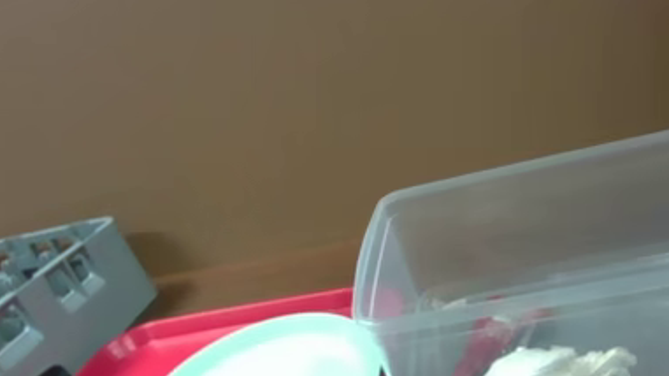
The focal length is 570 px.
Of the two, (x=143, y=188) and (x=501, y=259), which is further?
(x=143, y=188)

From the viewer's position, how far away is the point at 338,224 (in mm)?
644

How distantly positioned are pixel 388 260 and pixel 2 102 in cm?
51.9

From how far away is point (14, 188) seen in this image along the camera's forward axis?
71.4 centimetres

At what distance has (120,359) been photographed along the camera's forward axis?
542 mm

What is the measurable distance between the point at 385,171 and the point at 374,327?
33.8 centimetres

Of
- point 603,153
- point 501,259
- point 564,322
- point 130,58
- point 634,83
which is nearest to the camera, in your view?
point 564,322

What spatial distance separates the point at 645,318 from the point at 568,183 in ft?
0.558

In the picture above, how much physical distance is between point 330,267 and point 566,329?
13.52 inches

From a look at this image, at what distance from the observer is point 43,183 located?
2.307 ft

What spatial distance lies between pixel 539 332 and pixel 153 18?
1.629ft

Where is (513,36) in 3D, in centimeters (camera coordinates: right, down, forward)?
(17.0, -14.3, 53.7)

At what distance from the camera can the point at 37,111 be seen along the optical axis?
66.9 centimetres

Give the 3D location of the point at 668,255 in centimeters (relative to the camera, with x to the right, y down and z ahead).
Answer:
(26.0, 5.2, 41.6)

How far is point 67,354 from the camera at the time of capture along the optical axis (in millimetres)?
534

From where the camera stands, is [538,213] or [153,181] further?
[153,181]

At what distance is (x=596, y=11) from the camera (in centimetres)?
51.4

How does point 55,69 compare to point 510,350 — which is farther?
point 55,69

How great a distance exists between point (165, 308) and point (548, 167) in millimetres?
427

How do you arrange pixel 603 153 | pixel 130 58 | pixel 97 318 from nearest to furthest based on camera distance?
1. pixel 603 153
2. pixel 97 318
3. pixel 130 58

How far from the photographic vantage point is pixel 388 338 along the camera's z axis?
0.284 meters

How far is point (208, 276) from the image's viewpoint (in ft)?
2.203

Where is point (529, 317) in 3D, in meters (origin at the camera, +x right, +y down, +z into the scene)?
(0.095, 0.063, 0.265)
